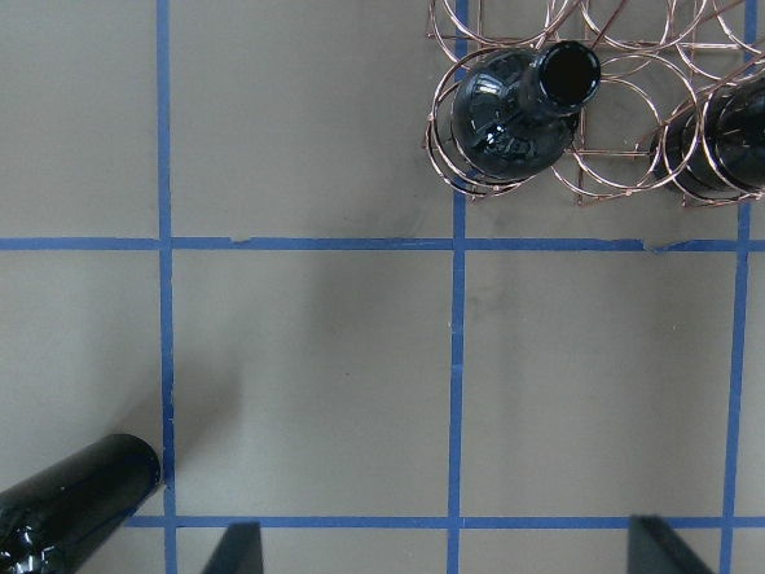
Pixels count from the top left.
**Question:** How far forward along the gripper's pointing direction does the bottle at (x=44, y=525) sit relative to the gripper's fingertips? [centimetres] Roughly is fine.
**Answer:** 20

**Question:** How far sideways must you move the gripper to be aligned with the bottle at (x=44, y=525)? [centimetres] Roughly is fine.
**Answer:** left: 23

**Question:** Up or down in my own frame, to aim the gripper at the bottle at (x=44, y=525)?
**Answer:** down

